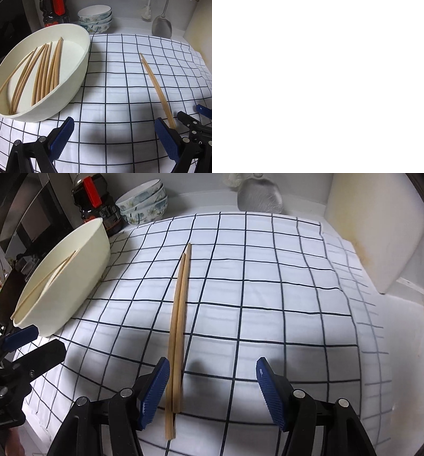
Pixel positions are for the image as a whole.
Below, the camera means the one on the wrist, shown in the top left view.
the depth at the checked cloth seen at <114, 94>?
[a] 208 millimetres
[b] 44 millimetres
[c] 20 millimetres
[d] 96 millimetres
[a] 208 millimetres
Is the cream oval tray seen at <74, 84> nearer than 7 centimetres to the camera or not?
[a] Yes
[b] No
[b] No
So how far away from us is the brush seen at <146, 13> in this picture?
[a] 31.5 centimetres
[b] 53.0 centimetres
[a] 31.5 centimetres
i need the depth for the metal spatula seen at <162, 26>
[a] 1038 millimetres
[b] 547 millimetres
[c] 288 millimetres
[c] 288 millimetres
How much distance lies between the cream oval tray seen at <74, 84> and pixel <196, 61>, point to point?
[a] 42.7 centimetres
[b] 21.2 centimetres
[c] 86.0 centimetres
[a] 42.7 centimetres
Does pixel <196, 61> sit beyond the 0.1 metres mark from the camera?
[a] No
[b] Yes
[b] Yes
